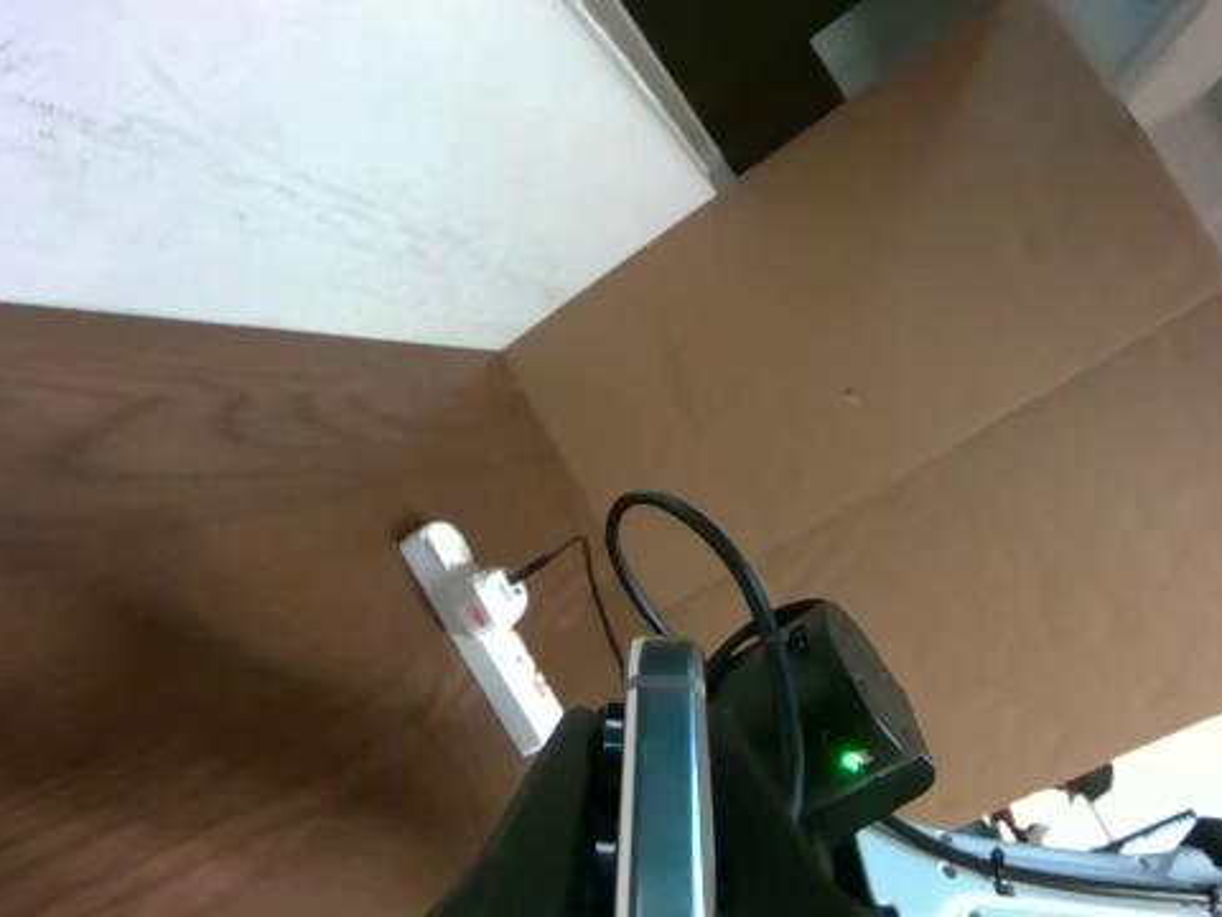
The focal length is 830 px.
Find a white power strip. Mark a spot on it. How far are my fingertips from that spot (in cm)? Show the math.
Where the fingertips would meet: at (644, 751), depth ≈ 9.5 cm
White power strip: at (479, 602), depth ≈ 65.2 cm
Ahead = object depth − fingertip depth = 65.2 − 9.5 = 55.7 cm
Right of the fingertips ≈ -13.6 cm
Down from the fingertips ≈ 7.9 cm
Distance = √(ahead² + right² + down²) = √(55.7² + (-13.6)² + 7.9²) = 57.9 cm
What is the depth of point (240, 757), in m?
0.452
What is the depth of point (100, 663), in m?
0.411
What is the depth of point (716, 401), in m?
1.034
